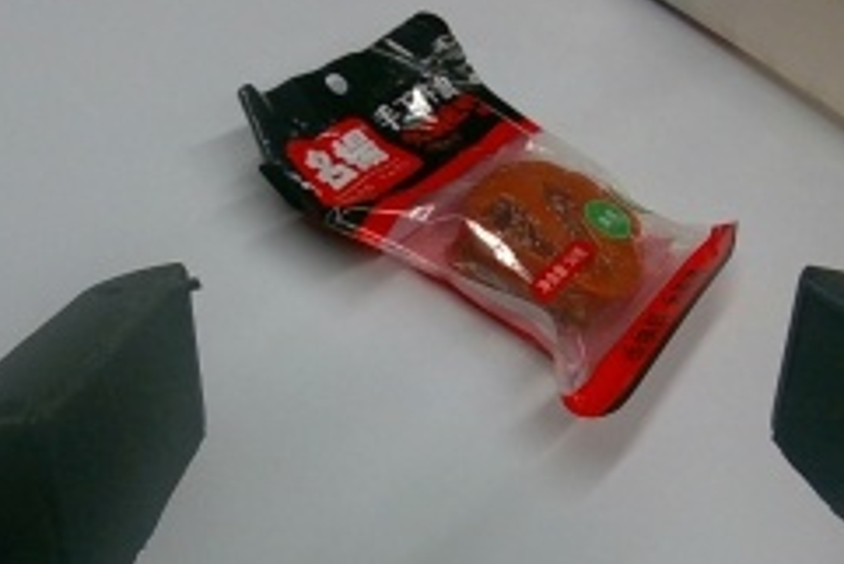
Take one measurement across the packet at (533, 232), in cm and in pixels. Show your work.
True size ≈ 14.9 cm
Opposite edges: (314, 73), (671, 332)
Apparent size = sqrt((671 - 314)^2 + (332 - 73)^2) = 441 px
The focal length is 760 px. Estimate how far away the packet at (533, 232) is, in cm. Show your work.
Distance = focal length * true size / apparent size = 760 * 14.9 / 441 = 25.7 cm
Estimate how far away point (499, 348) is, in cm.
23.0
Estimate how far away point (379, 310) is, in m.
0.229
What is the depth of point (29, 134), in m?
0.241
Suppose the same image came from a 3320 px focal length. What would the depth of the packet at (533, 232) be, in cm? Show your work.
Distance = focal length * true size / apparent size = 3320 * 14.9 / 441 = 112.2 cm
